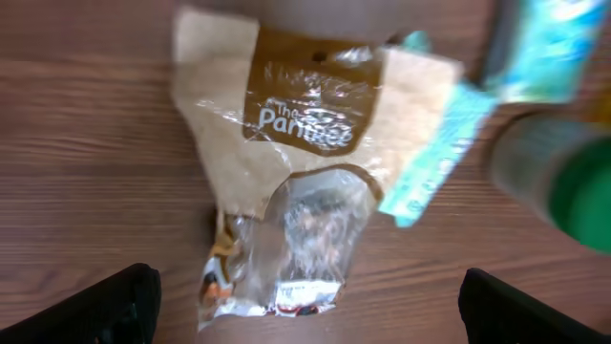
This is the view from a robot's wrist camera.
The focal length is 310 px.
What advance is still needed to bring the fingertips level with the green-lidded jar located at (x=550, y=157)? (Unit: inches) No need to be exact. 4 inches ahead.
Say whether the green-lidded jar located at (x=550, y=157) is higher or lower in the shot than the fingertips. The green-lidded jar located at (x=550, y=157) is higher in the shot.
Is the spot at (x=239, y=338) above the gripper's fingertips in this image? No.
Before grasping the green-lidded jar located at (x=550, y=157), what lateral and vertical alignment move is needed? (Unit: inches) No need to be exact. Just 6 inches right and 0 inches up.
